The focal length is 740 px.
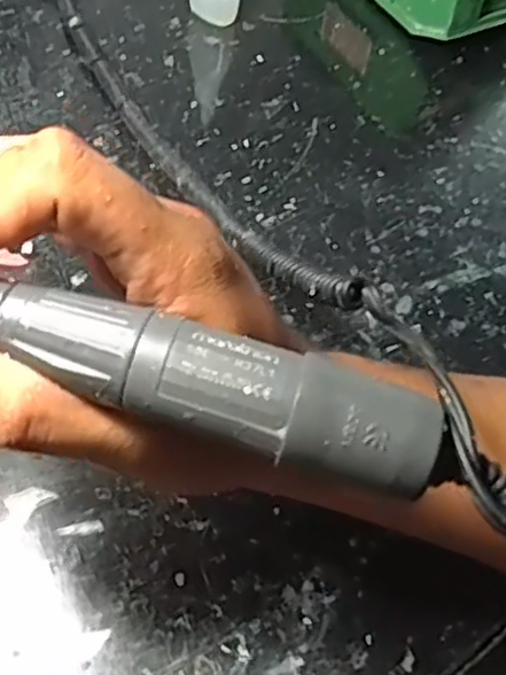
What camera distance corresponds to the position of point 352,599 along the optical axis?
276mm

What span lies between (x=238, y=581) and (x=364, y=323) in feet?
0.415

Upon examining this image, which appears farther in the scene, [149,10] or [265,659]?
[149,10]

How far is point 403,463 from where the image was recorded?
17.2 cm

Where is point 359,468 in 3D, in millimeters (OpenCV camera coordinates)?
(24, 29, 174)

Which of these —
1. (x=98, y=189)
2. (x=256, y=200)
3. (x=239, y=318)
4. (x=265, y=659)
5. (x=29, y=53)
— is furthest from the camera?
(x=29, y=53)

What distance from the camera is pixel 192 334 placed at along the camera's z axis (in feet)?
0.588

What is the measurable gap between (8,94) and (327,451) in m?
0.316

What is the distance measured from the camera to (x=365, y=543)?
289mm

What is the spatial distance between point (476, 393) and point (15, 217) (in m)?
0.159

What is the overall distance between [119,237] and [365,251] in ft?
0.679

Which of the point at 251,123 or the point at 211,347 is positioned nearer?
the point at 211,347

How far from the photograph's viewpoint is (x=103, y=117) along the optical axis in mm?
394

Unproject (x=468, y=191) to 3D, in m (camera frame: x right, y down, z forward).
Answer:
(0.112, -0.077, 0.393)

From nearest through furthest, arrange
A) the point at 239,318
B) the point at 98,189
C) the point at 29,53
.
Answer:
the point at 98,189, the point at 239,318, the point at 29,53

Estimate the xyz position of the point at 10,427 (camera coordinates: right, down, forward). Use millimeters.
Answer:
(-58, 21, 176)

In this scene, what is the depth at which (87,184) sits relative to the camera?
6.65 inches

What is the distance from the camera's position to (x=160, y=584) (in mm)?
270

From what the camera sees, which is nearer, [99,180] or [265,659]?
[99,180]

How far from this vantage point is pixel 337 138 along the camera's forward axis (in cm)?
40.6

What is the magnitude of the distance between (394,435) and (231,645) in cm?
12.8

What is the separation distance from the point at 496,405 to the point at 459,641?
8.7cm

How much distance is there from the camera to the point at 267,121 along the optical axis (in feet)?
1.330
